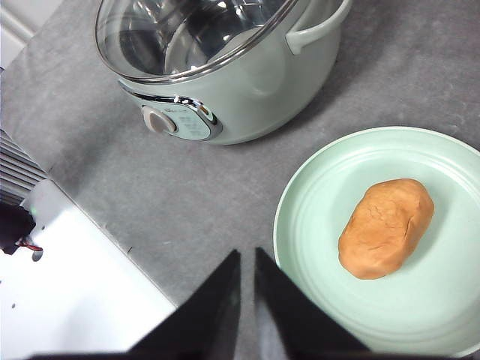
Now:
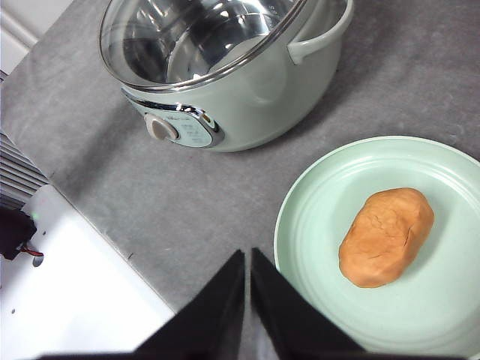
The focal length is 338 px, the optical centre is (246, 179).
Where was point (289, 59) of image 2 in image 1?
[287, 49]
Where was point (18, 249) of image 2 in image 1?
[17, 244]
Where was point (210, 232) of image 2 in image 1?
[209, 225]
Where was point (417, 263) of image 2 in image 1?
[417, 254]
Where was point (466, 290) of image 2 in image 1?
[467, 281]
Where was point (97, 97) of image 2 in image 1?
[95, 91]
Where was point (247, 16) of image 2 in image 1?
[244, 7]
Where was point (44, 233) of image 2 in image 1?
[43, 228]
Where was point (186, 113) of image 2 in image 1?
[184, 105]
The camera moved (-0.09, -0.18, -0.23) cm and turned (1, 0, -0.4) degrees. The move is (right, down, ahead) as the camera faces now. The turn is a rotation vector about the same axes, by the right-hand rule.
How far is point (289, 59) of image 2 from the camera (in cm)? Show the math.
Same point in image 1: (287, 49)
Lens distortion: small
Without the rotation = (287, 49) rotated by (-1, 0, 0.4) degrees = (288, 56)
Disparity in y = 56 - 59 = -3 px, too small to triangulate
Depth ≈ 30.2 cm
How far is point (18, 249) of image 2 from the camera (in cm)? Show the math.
Same point in image 1: (17, 244)
Lens distortion: small
Without the rotation = (17, 244) rotated by (-1, 0, 0.4) degrees = (16, 249)
Disparity in x = 16 - 18 = -2 px, too small to triangulate
Depth ≈ 47.3 cm
